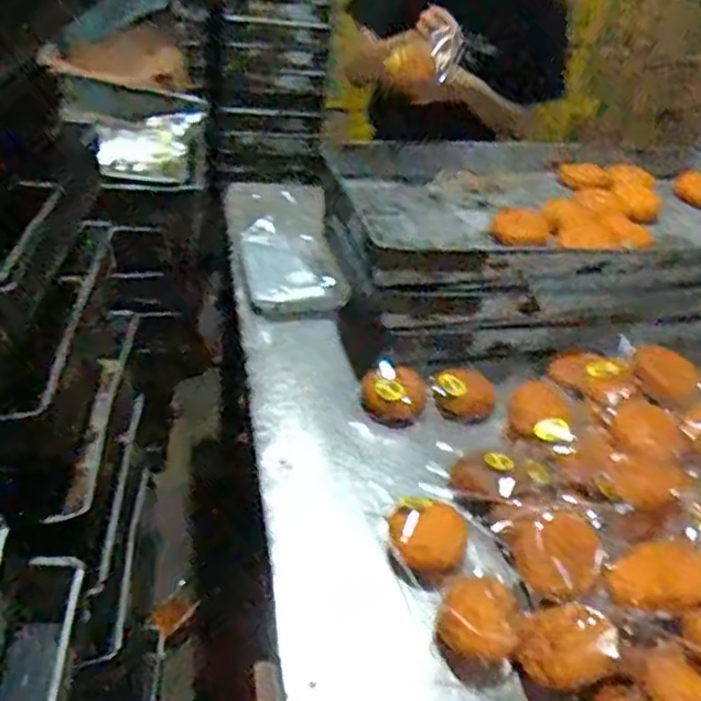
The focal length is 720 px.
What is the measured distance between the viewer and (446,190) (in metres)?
1.26

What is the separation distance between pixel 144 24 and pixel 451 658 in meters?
1.36

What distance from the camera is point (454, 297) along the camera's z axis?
3.612 feet

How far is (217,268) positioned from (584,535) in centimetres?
124.7

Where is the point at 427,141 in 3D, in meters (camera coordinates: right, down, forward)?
(0.144, -0.393, 1.357)

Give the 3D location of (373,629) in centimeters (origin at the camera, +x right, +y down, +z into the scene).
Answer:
(2.4, 29.7, 76.8)

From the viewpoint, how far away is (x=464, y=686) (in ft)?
2.37

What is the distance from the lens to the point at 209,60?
2386 mm

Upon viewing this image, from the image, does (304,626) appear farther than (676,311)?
No

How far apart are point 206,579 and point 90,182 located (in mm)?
1036

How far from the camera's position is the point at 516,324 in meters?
1.14

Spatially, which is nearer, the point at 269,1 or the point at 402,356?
the point at 402,356

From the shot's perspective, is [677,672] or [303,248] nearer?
[677,672]

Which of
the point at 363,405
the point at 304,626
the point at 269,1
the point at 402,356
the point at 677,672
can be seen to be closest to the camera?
the point at 677,672

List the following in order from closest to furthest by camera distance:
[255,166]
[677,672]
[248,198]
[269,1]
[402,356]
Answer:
[677,672] → [402,356] → [248,198] → [269,1] → [255,166]

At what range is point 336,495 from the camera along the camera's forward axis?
0.89 metres

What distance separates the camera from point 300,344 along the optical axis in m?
1.12

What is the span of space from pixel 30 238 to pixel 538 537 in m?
0.59

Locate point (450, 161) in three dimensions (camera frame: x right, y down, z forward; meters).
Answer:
(0.190, -0.360, 1.374)

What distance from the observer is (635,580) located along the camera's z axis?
0.74 m

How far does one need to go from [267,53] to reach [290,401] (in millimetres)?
1782

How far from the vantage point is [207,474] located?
5.934 feet

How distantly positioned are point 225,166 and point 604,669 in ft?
7.66
